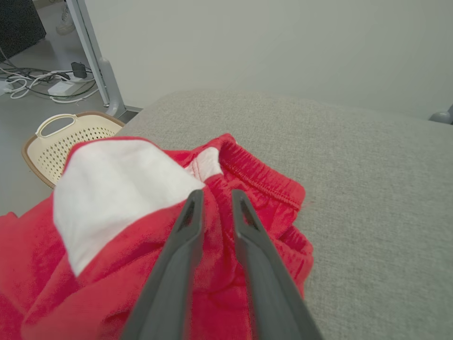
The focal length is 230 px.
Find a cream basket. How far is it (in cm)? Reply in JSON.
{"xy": [62, 137], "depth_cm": 64.9}
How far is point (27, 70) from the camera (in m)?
1.183
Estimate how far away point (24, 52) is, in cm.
133.4
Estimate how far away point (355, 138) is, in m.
0.245
